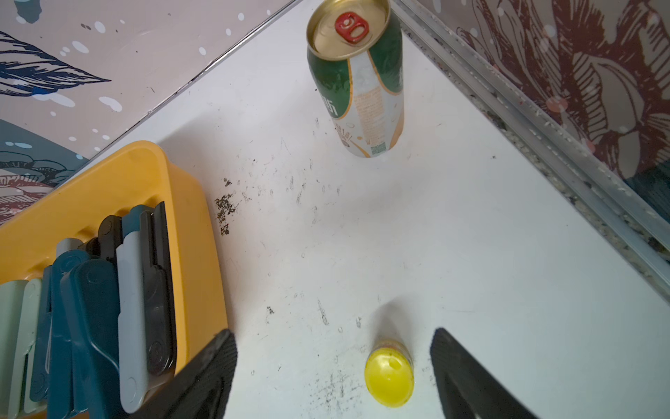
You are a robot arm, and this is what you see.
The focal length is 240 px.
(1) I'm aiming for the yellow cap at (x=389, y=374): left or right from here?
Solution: right
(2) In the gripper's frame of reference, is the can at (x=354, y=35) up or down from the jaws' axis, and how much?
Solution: 11.1 cm up
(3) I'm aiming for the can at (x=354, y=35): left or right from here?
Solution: right
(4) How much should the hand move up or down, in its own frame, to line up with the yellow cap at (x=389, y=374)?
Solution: 7.8 cm down
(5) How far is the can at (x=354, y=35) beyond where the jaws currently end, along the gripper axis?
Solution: ~11.0 cm
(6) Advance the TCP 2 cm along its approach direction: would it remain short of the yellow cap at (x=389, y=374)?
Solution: yes
